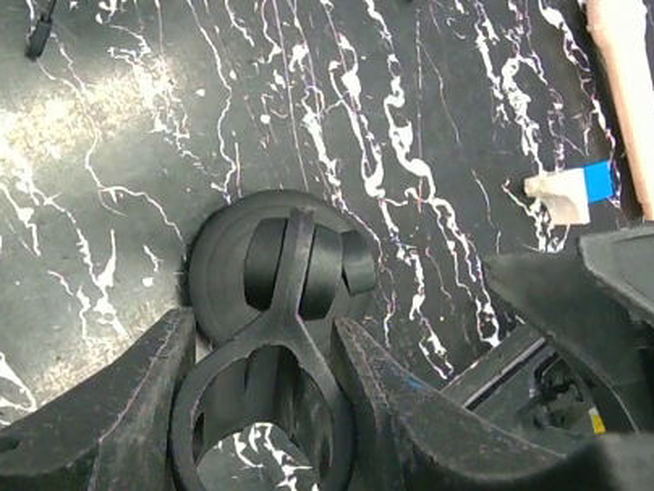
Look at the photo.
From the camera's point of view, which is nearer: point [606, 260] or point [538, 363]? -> Point [606, 260].
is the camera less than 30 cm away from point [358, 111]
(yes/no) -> No.
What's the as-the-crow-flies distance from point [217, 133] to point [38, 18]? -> About 12.7 cm.
